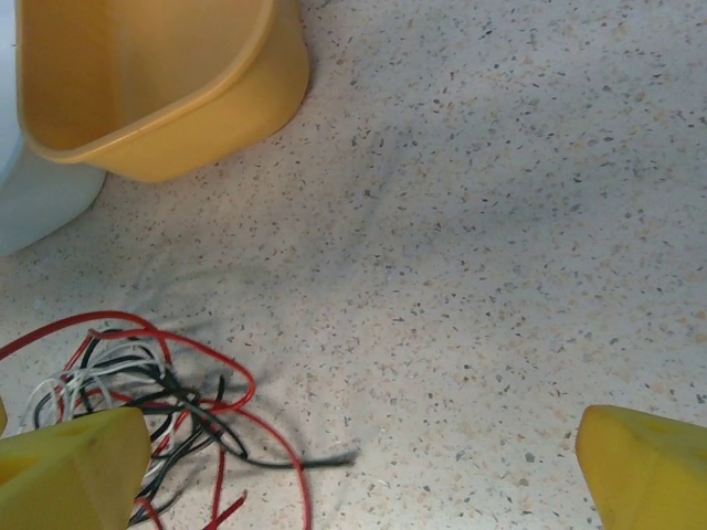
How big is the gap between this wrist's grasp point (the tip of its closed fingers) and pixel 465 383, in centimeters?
11.2

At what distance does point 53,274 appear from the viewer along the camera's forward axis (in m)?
0.303

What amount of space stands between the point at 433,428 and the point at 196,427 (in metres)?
0.129

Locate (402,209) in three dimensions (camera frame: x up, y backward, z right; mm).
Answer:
(30, -218, 24)

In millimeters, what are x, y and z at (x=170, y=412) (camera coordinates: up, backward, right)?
(-79, -236, -101)

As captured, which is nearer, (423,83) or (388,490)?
(388,490)

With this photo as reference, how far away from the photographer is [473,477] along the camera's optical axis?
7.27 inches

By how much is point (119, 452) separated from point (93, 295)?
23.9cm

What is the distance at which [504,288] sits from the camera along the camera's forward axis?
194 millimetres

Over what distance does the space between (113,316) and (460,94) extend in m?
0.243

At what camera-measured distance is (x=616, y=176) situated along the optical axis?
18.6 cm

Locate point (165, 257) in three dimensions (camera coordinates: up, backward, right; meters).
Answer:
(0.007, -0.269, -0.118)

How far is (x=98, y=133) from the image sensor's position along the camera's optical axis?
272mm

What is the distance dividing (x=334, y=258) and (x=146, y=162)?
11.6 centimetres

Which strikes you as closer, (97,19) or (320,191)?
(320,191)

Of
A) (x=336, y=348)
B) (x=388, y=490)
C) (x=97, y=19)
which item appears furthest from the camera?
(x=97, y=19)

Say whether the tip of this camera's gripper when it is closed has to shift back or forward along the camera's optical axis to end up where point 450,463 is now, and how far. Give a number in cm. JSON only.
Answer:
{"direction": "forward", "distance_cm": 9.6}

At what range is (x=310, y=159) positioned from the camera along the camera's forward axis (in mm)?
243

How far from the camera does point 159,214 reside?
10.91 inches

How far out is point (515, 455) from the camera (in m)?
0.181

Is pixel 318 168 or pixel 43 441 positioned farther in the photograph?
pixel 318 168

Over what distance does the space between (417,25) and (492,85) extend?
0.058m

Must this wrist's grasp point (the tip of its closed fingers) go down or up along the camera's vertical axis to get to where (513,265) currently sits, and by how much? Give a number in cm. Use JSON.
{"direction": "up", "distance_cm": 3.6}

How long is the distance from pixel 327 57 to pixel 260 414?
0.671 feet

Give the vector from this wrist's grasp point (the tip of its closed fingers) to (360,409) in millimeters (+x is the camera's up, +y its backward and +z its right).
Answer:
(-33, -115, 1)

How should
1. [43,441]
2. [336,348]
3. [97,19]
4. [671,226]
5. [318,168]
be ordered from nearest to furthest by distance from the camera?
[43,441], [671,226], [336,348], [318,168], [97,19]

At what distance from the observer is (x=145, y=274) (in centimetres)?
27.2
